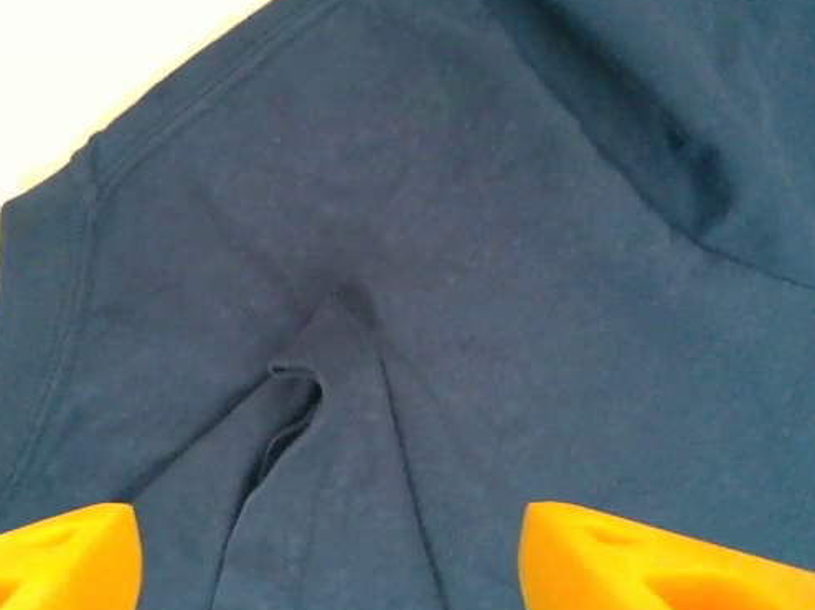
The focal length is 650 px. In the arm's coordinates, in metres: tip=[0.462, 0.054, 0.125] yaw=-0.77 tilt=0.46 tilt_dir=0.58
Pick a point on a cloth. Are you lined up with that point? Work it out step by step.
Cloth: at (548, 309)
Going straight down, the gripper lands at: (288, 409)
Offset right in the picture ≈ 0.080 m
Offset up in the picture ≈ 0.031 m
Picture right, in the arm's axes = (cos(yaw), sin(yaw)) = (cos(-0.77), sin(-0.77)) = (0.718, -0.696)
Picture up, in the arm's axes = (-sin(yaw), cos(yaw)) = (0.696, 0.718)
Move = offset right × picture right + offset up × picture up = 0.080 × (0.718, -0.696) + 0.031 × (0.696, 0.718) = (0.079, -0.033) m
Target = tip + move = (0.462, 0.054) + (0.079, -0.033) = (0.541, 0.021) m
Distance to move = √(0.079² + (-0.033)²) = 0.086 m
Lined up (within 0.02 m)? 0.086 ≥ 0.02, so no
